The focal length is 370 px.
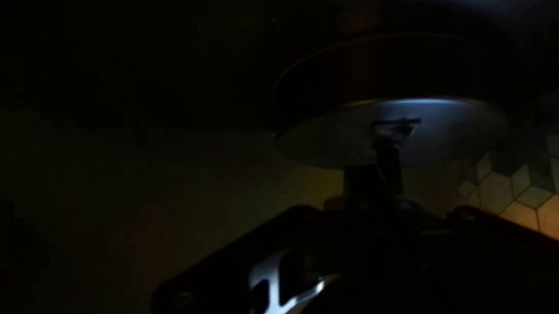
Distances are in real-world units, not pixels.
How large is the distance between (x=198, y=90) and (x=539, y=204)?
194 mm

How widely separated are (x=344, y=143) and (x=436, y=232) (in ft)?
0.301

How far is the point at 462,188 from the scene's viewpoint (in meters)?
0.253

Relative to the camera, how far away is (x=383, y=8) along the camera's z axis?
137 millimetres

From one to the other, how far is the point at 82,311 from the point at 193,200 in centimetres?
13.5

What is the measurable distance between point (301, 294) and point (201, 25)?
10.7 cm

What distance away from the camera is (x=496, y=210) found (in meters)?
0.224

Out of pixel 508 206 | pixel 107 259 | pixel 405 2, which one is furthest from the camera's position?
pixel 107 259

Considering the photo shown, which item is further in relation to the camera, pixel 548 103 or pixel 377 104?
pixel 548 103

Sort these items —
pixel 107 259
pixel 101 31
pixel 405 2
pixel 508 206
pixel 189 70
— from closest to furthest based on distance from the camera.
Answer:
1. pixel 405 2
2. pixel 101 31
3. pixel 189 70
4. pixel 508 206
5. pixel 107 259

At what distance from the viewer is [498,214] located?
223 mm

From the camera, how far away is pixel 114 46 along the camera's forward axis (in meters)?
0.164

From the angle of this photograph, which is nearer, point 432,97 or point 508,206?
point 432,97

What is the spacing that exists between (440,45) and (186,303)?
13.8 cm

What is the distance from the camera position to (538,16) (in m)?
0.140

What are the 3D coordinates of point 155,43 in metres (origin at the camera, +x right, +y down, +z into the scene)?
(-0.053, -0.049, 0.162)

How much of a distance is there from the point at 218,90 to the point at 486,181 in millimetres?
175

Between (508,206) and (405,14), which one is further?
(508,206)

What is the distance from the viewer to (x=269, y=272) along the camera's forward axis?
105 millimetres

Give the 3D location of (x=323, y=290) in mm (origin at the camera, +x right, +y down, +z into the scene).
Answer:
(11, 33, 92)

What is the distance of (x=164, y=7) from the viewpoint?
0.138 m

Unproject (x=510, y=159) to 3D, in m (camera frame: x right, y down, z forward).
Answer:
(0.137, 0.002, 0.219)

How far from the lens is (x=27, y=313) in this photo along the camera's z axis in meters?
0.326
